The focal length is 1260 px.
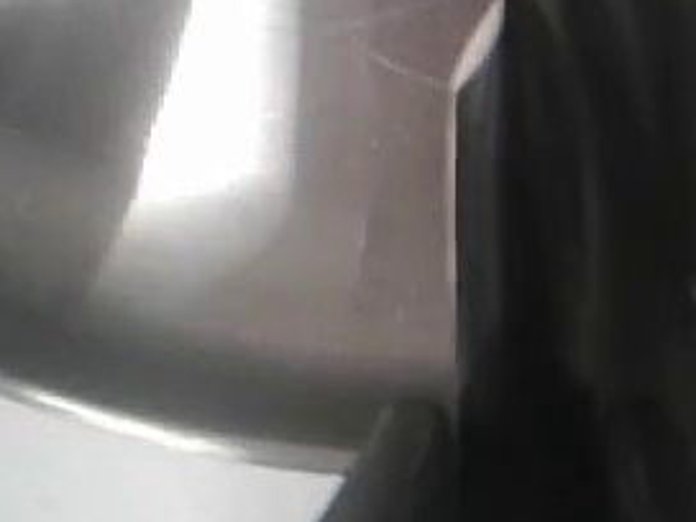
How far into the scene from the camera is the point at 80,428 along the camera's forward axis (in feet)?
0.604

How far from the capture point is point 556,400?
0.347ft

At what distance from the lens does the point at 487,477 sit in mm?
101

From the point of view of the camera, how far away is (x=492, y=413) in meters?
0.105
